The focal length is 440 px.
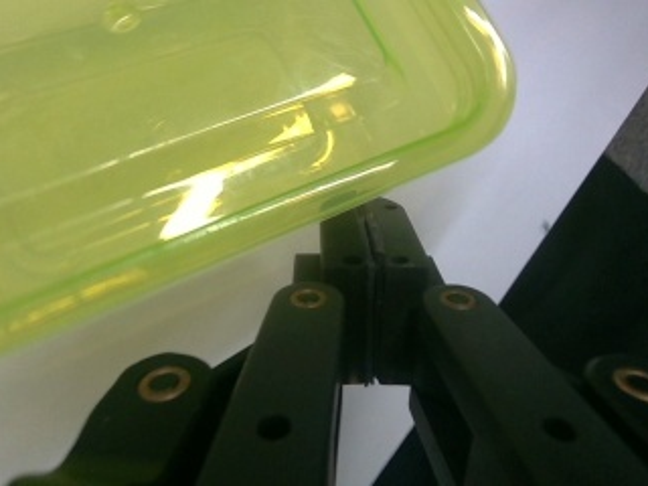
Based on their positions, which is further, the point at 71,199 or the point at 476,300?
the point at 71,199

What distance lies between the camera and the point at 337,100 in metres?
0.151

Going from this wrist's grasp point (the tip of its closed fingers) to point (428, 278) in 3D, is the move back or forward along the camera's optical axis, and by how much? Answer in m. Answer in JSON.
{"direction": "back", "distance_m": 0.024}

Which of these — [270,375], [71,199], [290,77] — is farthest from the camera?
[290,77]

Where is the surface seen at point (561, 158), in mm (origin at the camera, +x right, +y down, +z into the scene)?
(90, -32, 164)

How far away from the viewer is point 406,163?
5.54 inches

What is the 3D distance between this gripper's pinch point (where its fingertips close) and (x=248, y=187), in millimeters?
38

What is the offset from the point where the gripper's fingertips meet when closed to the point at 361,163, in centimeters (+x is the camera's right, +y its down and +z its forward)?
(0.7, -2.2, 3.7)

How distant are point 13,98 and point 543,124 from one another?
6.81 inches

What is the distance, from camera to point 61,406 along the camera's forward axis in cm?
11.5

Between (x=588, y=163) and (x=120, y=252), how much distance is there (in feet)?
0.542

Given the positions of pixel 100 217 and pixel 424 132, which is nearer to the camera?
pixel 100 217

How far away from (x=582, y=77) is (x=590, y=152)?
32mm

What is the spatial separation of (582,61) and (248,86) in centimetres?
13.6

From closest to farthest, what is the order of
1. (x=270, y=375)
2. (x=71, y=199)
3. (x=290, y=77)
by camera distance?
(x=270, y=375), (x=71, y=199), (x=290, y=77)

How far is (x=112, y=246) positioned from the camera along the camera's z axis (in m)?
0.112

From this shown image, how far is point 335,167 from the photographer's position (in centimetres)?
14.2

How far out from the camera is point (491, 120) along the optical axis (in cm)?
16.1

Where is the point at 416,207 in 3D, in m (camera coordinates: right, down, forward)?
(0.031, -0.012, 0.146)

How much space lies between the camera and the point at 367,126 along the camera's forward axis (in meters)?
0.151

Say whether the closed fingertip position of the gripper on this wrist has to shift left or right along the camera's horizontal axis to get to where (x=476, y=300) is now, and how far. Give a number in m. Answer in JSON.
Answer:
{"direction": "right", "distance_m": 0.021}

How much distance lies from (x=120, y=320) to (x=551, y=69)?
0.178m

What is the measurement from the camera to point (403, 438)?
0.429 feet

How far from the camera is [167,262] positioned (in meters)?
0.116

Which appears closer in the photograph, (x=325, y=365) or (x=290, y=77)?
(x=325, y=365)

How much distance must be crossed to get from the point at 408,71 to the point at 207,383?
13.8 centimetres

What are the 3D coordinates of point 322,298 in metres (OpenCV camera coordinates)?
(0.000, 0.010, 0.079)
